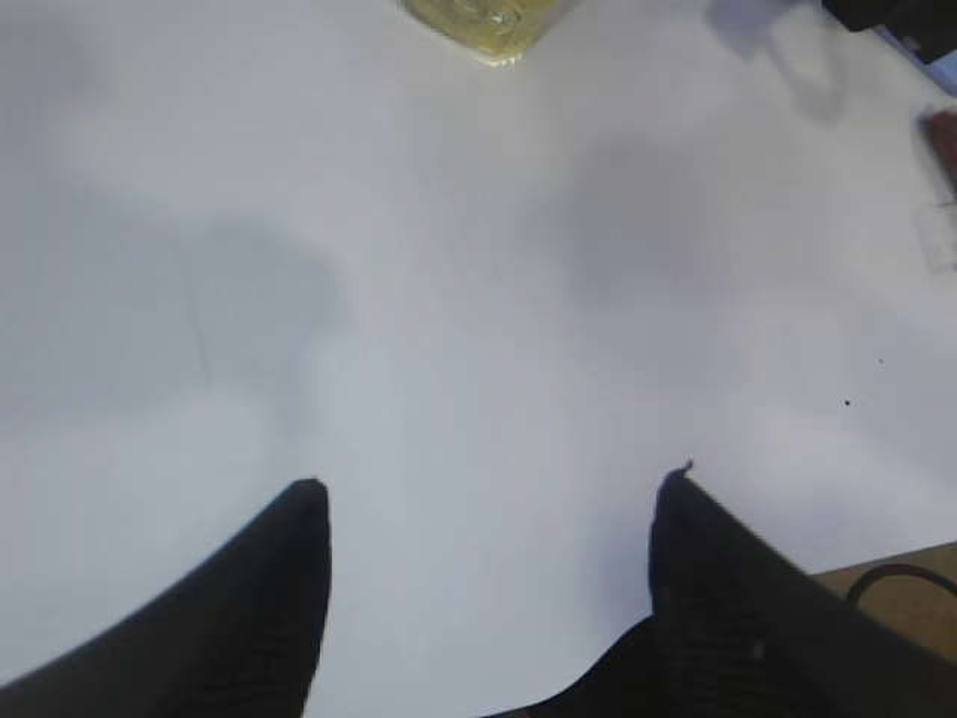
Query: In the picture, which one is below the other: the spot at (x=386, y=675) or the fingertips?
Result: the spot at (x=386, y=675)
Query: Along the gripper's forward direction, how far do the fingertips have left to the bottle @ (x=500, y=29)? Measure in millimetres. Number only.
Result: 209
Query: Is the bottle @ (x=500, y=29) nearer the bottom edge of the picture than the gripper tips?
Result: no
